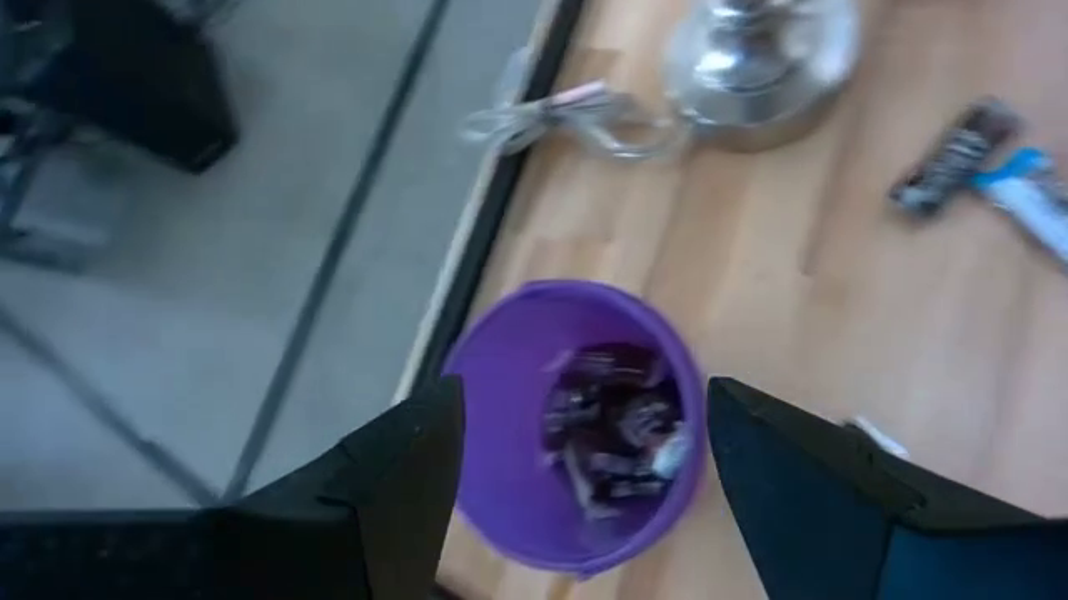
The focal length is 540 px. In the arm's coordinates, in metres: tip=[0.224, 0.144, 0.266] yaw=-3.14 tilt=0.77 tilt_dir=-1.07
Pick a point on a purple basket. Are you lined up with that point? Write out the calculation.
Purple basket: pixel (499, 360)
Where the gripper would land if it went straight down: (734, 451)
Gap right in the picture ≈ -0.127 m
Gap up in the picture ≈ 0.056 m
Picture right, in the arm's axes = (cos(yaw), sin(yaw)) = (cos(-3.14), sin(-3.14)) = (-1.000, -0.002)
Picture up, in the arm's axes = (-sin(yaw), cos(yaw)) = (0.002, -1.000)
Move = gap right × picture right + gap up × picture up = -0.127 × (-1.000, -0.002) + 0.056 × (0.002, -1.000) = (0.127, -0.056) m
Target = tip + move = (0.224, 0.144) + (0.127, -0.056) = (0.351, 0.088) m
Distance to move = √(0.127² + (-0.056)²) = 0.139 m
Lined up (within 0.02 m)? 0.139 ≥ 0.02, so no
